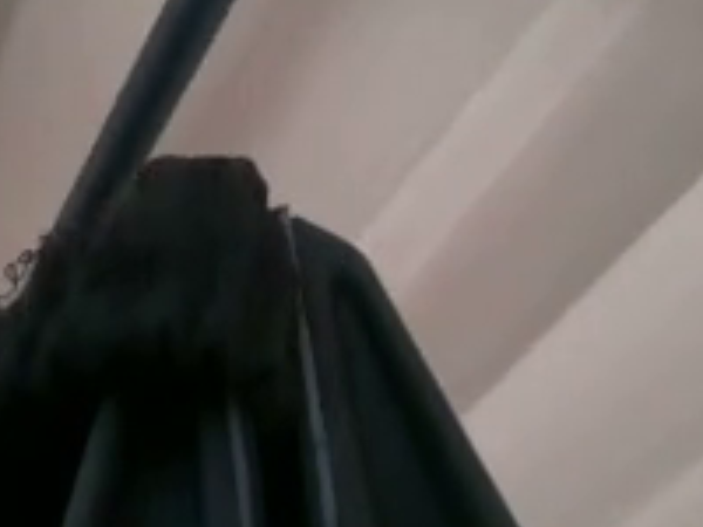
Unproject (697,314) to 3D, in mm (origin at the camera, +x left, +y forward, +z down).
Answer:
(-221, 786, 34)

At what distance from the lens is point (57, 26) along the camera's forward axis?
597 mm

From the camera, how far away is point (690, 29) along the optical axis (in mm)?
635

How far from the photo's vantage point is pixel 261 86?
64.4 cm

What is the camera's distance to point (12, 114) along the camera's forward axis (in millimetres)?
640

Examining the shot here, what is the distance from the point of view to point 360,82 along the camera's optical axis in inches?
25.46

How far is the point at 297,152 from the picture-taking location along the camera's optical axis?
2.230 ft

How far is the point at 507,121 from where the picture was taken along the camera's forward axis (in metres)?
0.670

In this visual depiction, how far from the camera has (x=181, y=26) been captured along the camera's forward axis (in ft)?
1.161

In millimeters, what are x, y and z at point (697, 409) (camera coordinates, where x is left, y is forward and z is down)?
(-239, 847, 103)

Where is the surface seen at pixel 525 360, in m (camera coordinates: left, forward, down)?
(-0.115, 0.806, 0.066)

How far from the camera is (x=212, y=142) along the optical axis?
663mm
